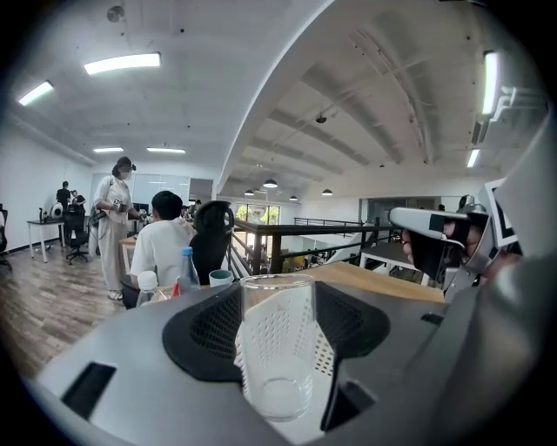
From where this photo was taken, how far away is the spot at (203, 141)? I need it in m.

4.040 m

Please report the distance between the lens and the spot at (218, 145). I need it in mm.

4525 mm

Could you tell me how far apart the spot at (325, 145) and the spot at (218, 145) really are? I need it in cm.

406.6 cm

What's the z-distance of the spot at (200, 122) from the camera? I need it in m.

2.965 m

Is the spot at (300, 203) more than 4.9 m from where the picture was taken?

Yes

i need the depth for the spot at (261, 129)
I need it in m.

3.600 m

